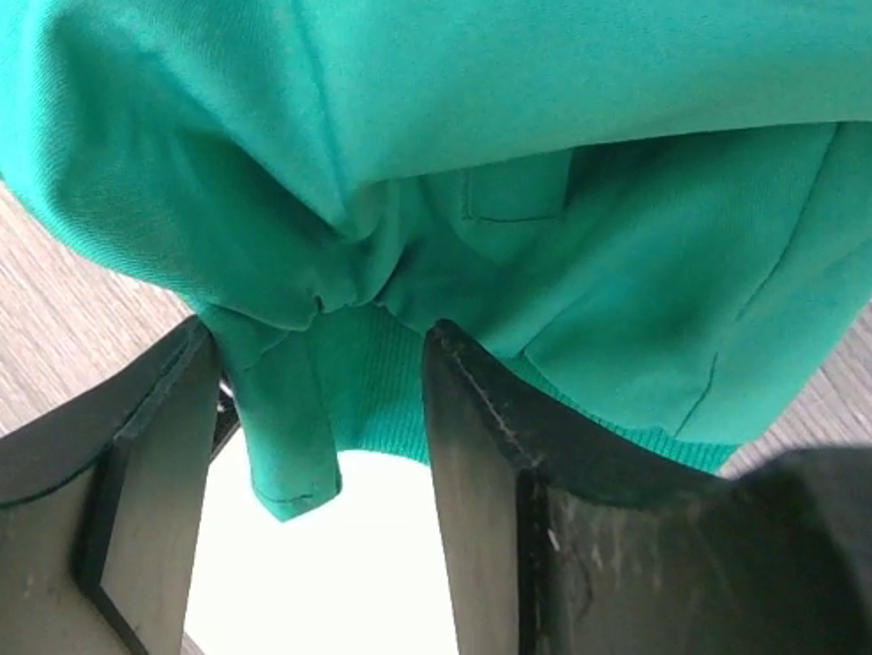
I need to line up with the fabric at pixel (581, 99). How far sideways? Roughly is fine. Answer: 37mm to the right
depth from camera for the fabric at pixel (581, 99)
Roughly is fine. Answer: 102mm
